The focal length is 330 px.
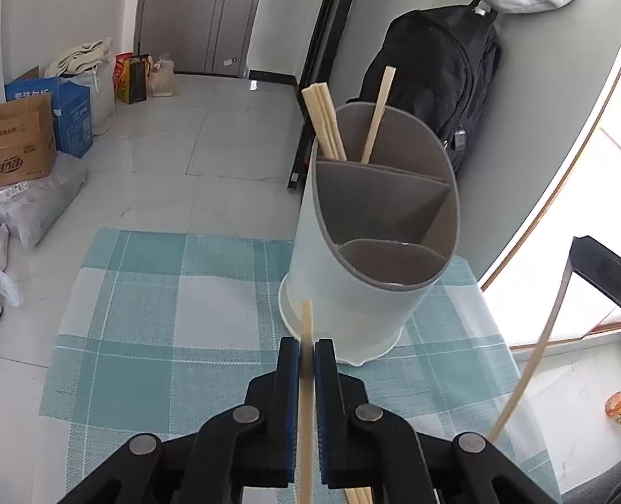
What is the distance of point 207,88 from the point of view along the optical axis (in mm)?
1888

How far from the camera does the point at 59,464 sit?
0.14 meters

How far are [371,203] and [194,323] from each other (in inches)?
6.81

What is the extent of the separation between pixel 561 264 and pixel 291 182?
92.1cm

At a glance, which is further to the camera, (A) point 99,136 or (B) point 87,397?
(A) point 99,136

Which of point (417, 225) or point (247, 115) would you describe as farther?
point (247, 115)

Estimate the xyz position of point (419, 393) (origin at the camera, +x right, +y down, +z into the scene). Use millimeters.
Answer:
(97, 124, 263)

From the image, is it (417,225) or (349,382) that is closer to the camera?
(349,382)

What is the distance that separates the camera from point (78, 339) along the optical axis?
21.4 cm

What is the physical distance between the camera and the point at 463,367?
293 mm

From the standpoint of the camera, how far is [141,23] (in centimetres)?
174.8

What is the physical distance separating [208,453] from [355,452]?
3.5cm

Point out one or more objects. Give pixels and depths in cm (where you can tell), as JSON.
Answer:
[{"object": "single chopstick", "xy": [304, 440]}, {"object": "black backpack", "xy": [433, 74], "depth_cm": 40.1}, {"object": "checked cloth", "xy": [175, 309], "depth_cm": 26.7}, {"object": "pale grey utensil holder", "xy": [359, 289], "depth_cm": 20.3}]

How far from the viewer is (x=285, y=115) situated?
180.0 cm

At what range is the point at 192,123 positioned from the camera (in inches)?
58.01

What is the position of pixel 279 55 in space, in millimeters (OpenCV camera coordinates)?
(-220, -1463, 2136)

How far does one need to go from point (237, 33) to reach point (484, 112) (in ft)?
7.12

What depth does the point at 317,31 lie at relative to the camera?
6.111 feet
